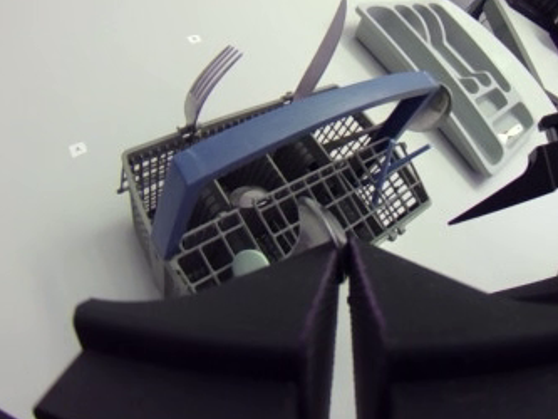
**Of the knife at (322, 47) and the steel fork at (211, 72), is the latter farther from the camera?**
Nope

**Any idea how far the knife at (322, 47) is from the steel fork at (211, 72)? Use cm.**
Approximately 10.1 centimetres

**Is the surface at (545, 64) at a shallower depth than the surface at (196, 341)?**
Nope

**Estimate depth: the surface at (277, 10). Use cm.**
Approximately 57.5 centimetres

